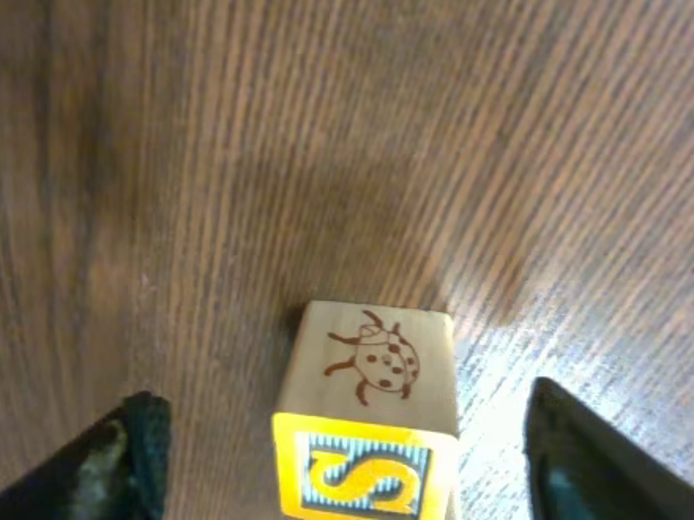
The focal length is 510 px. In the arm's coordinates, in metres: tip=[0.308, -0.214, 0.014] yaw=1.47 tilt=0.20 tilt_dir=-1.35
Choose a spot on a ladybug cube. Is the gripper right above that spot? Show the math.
Ladybug cube: at (366, 418)
Going straight down, the gripper lands at: (325, 418)
Error right in the image ~ 0.008 m
Error up in the image ~ 0.011 m
Image right, in the arm's axes = (cos(yaw), sin(yaw)) = (cos(1.47), sin(1.47)) = (0.101, 0.995)
Image up, in the arm's axes = (-sin(yaw), cos(yaw)) = (-0.995, 0.101)
Move = error right * image right + error up * image up = 0.008 * (0.101, 0.995) + 0.011 * (-0.995, 0.101) = (-0.010, 0.009) m
Target = tip + move = (0.308, -0.214) + (-0.010, 0.009) = (0.298, -0.205) m
Length of the move = sqrt((-0.010)**2 + 0.009**2) = 0.013 m
Lined up (within 0.02 m)? 0.013 < 0.02, so yes
